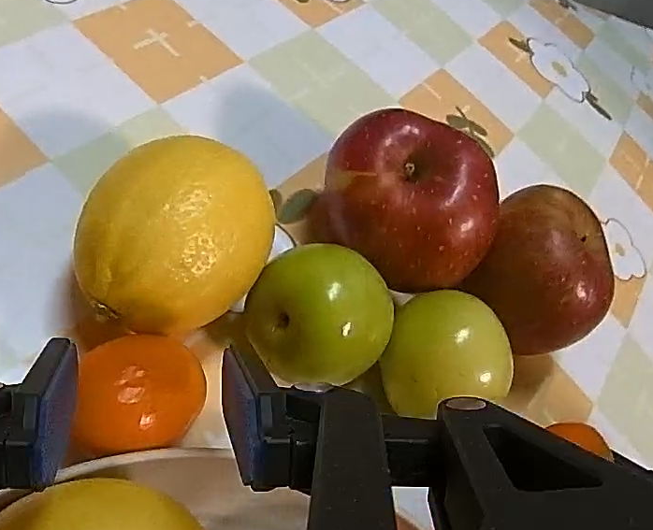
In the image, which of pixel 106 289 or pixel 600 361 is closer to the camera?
pixel 106 289

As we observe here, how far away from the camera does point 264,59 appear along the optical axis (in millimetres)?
309

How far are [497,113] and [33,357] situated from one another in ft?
0.924

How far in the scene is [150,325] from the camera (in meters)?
0.185

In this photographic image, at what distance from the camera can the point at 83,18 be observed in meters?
0.270

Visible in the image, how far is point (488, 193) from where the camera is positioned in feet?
0.792

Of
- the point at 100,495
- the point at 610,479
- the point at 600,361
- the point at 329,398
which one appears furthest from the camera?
the point at 600,361

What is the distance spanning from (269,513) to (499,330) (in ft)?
0.309

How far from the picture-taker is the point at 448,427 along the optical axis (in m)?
0.099

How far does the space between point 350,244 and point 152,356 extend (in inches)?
3.42

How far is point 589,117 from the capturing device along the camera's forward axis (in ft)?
1.408

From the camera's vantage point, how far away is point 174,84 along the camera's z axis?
275 mm

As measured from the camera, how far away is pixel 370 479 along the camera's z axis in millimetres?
84

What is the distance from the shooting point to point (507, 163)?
1.168 feet

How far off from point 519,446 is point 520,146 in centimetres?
30.0

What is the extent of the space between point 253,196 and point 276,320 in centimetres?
3.7

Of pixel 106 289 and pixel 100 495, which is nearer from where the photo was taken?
pixel 100 495

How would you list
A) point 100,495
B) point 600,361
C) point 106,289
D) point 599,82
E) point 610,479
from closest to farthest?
point 610,479, point 100,495, point 106,289, point 600,361, point 599,82

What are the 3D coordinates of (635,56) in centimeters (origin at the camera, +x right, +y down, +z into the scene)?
(27.4, -16.5, 54.1)

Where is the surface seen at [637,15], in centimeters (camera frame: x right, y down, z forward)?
(69.0, -49.2, 132.0)

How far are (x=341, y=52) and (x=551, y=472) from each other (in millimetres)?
283

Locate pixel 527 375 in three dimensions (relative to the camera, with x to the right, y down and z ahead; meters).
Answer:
(0.086, 0.047, 0.287)
